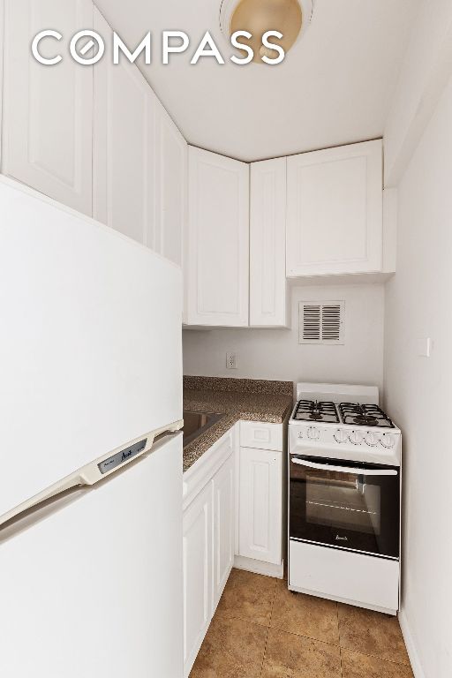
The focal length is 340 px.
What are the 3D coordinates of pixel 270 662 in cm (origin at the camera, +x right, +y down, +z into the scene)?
(18, 131, 138)

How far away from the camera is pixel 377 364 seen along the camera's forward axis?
2.27 metres

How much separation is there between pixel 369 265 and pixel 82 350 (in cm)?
177

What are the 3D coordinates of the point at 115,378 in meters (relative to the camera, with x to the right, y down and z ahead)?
(-0.21, 0.07, 0.65)

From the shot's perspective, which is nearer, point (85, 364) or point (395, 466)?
point (85, 364)

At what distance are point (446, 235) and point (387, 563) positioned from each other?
4.78ft

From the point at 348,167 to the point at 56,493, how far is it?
2.10m

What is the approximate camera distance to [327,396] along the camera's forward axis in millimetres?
2270

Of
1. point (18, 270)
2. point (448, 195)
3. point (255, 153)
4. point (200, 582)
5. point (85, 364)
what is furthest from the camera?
point (255, 153)

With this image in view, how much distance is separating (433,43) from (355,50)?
14.5 inches

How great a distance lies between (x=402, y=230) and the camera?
69.1 inches

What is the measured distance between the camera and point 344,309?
2.33m

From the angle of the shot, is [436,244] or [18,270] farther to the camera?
[436,244]

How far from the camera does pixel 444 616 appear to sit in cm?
108

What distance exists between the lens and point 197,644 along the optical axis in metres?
1.32

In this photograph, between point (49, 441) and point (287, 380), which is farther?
point (287, 380)

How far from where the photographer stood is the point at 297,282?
2232 millimetres

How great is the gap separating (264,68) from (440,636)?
2.14 m

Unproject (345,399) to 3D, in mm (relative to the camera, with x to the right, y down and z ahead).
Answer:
(776, 392, 2225)

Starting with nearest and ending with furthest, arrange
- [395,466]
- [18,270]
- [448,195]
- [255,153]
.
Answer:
[18,270] < [448,195] < [395,466] < [255,153]

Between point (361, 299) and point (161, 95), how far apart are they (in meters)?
1.64

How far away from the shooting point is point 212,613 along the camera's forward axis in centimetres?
148

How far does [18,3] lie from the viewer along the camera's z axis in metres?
0.83
